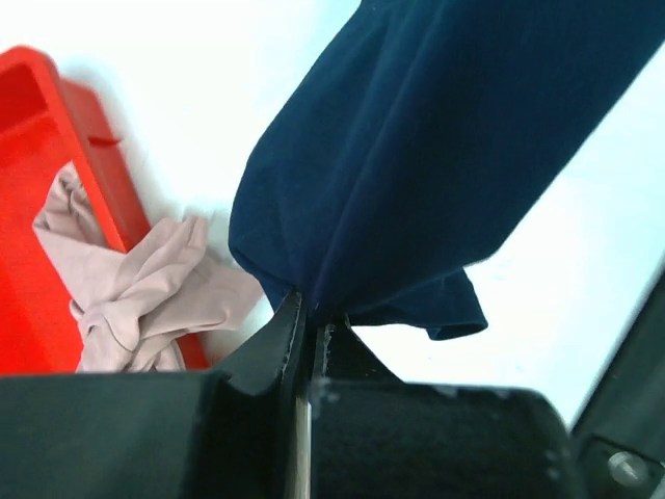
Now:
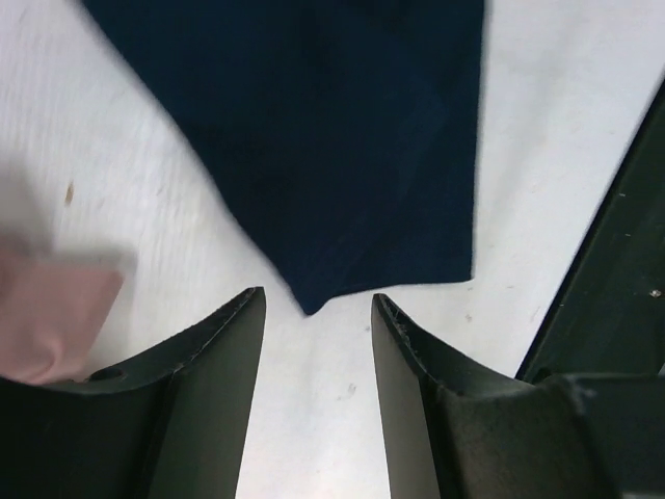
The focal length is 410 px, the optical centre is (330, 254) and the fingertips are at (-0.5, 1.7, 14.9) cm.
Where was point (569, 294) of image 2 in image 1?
[623, 368]
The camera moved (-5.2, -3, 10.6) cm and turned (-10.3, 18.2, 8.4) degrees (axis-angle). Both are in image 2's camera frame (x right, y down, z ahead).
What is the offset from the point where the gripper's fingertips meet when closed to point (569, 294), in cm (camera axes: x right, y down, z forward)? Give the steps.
Match in image 1: (623, 368)
Lens distortion: small
With the camera's turn undone = (623, 368) rotated by (10.3, -18.2, -8.4) degrees = (460, 253)
Parallax in x = 460 - 569 = -109 px
Pixels from centre = 460 - 330 = 130 px
Depth = (focal length × move right - pixels from centre × move ahead) / parallax = (410 × (-5.2) - 130 × 10.6) / (-109) = (-2132 - 1378) / (-109) = -3510 / (-109) = 32.2 cm
Right of the camera ≈ 19.0 cm
Down from the camera ≈ 3.2 cm
From the fingertips = (right, down, depth) - fingertips = (19.0, 3.2, 32.2) - (-0.5, 1.7, 14.9) = (19.5, 1.5, 17.3) cm
If I closed now, would that point be between the fingertips? no
